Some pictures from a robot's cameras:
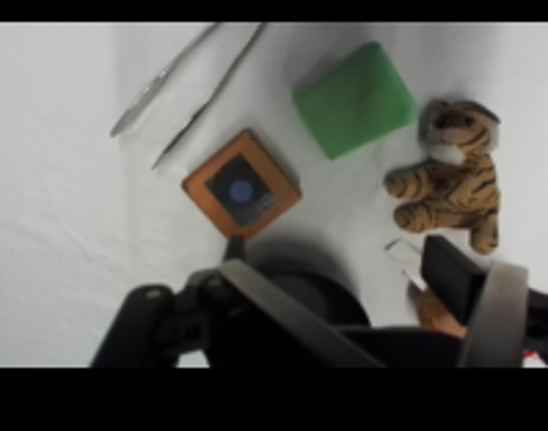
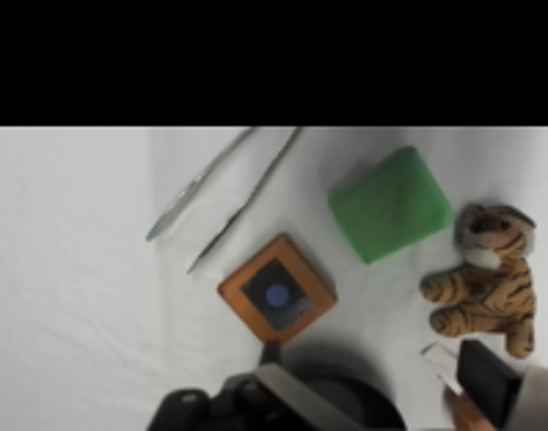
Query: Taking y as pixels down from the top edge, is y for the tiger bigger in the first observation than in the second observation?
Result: no
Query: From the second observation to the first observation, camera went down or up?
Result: down
